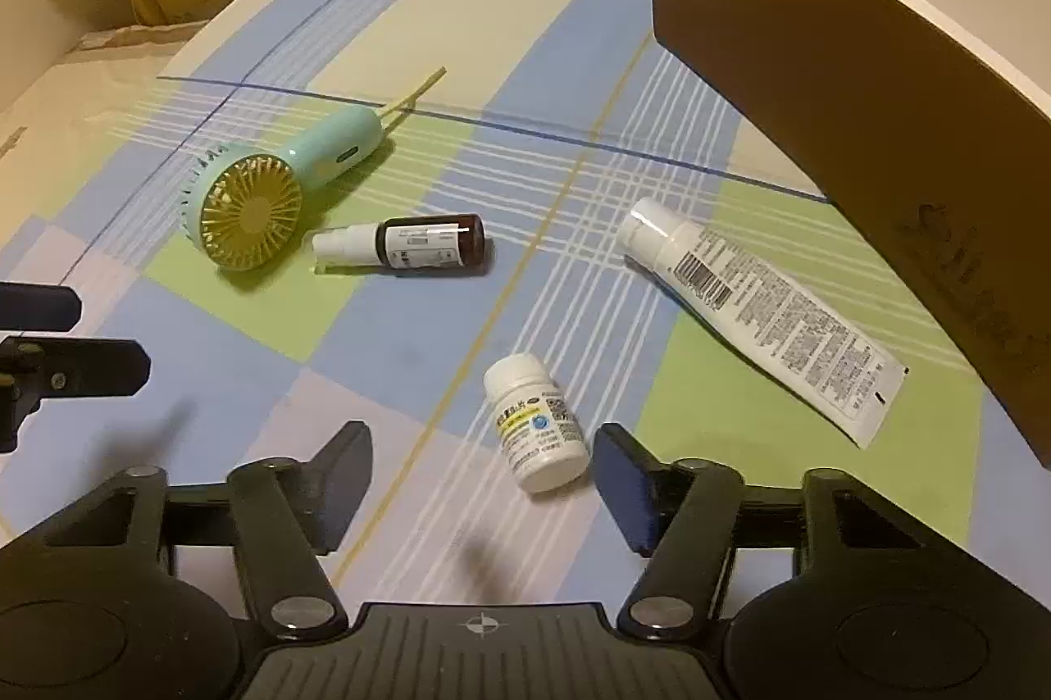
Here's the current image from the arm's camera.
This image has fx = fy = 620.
**Question:** Which has the narrower real-world width, the small white pill bottle seen at (544,448) or the white tube seen at (753,304)?
**Answer:** the small white pill bottle

**Question:** Is the small white pill bottle seen at (544,448) on the right-hand or left-hand side of the white tube seen at (753,304) in this picture?
**Answer:** left

**Question:** When the small white pill bottle seen at (544,448) is moved to the white tube seen at (753,304), is the motion up or down in the image?
**Answer:** up

